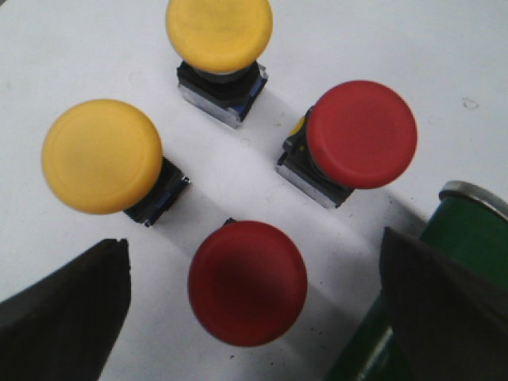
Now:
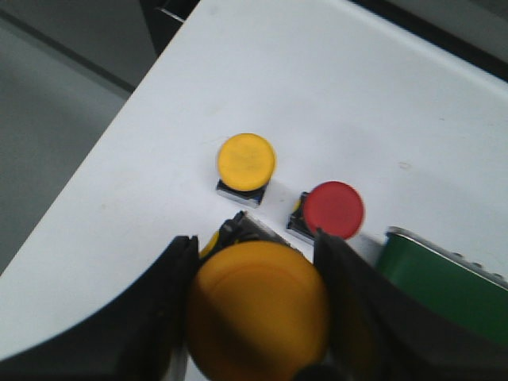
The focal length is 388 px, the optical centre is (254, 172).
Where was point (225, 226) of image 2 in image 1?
moved
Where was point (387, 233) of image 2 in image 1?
[442, 193]
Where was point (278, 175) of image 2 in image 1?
[277, 85]
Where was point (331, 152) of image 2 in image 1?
[365, 64]
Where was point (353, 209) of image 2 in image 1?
[399, 133]
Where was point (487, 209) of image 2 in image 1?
out of view
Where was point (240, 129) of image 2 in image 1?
hidden
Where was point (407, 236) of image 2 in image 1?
[483, 200]
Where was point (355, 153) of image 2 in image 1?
[402, 73]
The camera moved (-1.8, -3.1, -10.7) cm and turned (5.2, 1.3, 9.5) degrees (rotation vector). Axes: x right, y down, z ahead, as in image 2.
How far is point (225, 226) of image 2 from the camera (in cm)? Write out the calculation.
In image 1: it moved, so can't triangulate
Depth by eye ~ 15.9 cm
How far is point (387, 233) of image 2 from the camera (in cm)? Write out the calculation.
In image 1: (442, 193)
Lens distortion: small
Corrected for the turn = (442, 193) rotated by (-5.2, -1.3, -9.5) degrees = (436, 197)
Disparity in x = 436 - 387 = 49 px
Pixels from centre = 436 - 254 = 182 px
Depth = (focal length * move right - pixels from centre * move ahead) / disparity = (388 * (-1.8) - 182 * (-10.7)) / 49 = (-698.4 - (-1947.4)) / 49 = 1249 / 49 = 25.5 cm
